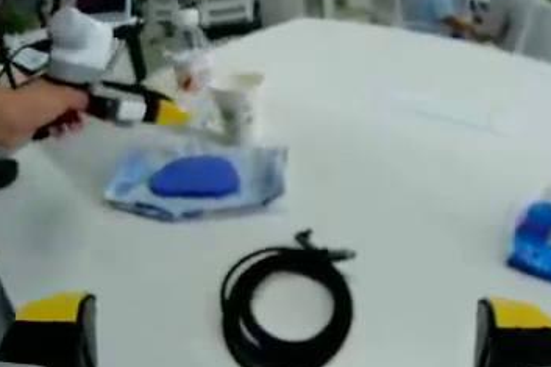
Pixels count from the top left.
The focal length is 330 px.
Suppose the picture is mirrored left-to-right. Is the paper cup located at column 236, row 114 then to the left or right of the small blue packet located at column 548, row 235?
Right.
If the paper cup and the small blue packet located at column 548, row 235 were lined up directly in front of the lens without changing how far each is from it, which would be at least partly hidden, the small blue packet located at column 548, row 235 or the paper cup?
The paper cup.
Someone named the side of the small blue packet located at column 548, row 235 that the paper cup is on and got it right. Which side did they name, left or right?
Left.
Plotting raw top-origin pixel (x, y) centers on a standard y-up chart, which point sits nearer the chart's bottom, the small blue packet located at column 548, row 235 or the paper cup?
The paper cup.
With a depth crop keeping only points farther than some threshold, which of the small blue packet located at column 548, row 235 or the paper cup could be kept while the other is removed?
The paper cup.
